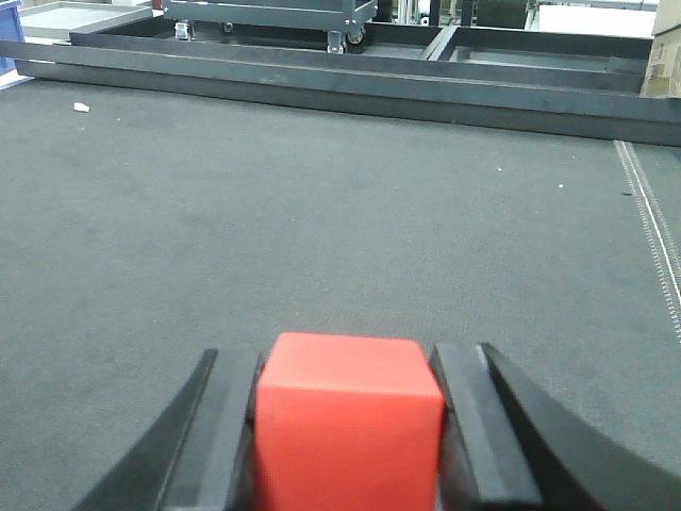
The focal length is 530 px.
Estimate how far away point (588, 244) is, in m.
0.64
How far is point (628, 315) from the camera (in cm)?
53.3
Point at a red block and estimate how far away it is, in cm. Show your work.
Position in the image: (348, 407)
Edges: (255, 422), (441, 422)
Span in pixels = 441 - 255 = 186 px
Physical span ≈ 3.2 cm
Distance from the camera = focal length × physical span / span in pixels = 530 × 3.2 / 186 = 9.1 cm
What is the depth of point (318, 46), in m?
1.75
